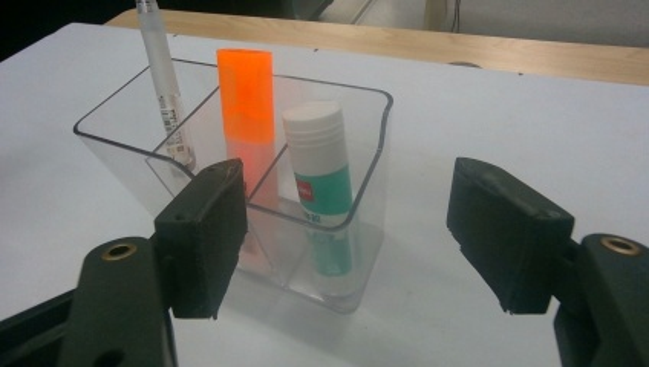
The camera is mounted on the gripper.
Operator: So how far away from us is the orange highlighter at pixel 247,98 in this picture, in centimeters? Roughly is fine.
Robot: 15
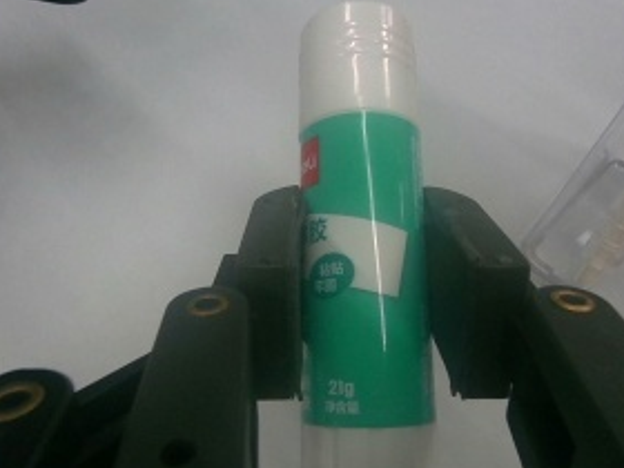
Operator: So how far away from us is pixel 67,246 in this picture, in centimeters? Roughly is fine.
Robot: 17
